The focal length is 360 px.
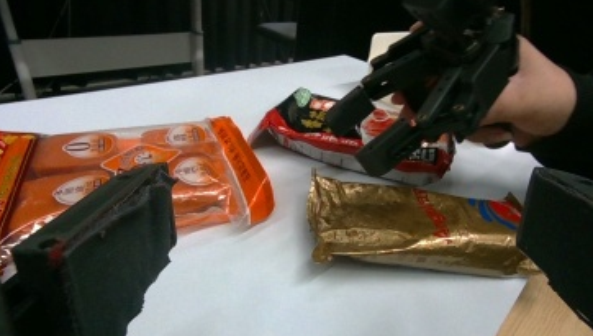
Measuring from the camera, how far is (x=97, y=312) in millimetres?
65

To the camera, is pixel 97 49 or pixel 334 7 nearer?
pixel 334 7

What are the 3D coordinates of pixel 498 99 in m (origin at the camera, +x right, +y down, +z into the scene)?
(0.138, -0.047, 0.234)

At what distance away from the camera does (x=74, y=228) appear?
0.062m

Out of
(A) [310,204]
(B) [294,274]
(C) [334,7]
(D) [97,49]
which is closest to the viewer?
(B) [294,274]

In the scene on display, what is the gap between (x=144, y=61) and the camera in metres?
1.731

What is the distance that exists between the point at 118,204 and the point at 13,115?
410 mm

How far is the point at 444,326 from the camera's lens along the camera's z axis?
0.212 metres

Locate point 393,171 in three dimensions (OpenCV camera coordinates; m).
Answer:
(0.092, 0.003, 0.330)

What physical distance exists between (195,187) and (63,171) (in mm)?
104

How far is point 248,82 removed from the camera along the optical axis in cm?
55.5

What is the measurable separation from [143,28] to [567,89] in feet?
6.874

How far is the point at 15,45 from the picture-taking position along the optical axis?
136.4 centimetres

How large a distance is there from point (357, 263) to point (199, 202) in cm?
12.4

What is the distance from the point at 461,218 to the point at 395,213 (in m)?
0.047

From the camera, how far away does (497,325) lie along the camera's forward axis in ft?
0.711

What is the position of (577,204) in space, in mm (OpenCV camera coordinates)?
(56, 7, 68)

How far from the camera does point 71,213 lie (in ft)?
0.222

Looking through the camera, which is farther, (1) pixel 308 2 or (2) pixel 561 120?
(1) pixel 308 2

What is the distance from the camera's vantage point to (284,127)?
370mm

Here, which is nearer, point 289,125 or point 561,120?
point 561,120

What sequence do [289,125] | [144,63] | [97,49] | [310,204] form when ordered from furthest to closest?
[144,63] > [97,49] > [289,125] > [310,204]

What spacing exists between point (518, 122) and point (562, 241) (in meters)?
0.211
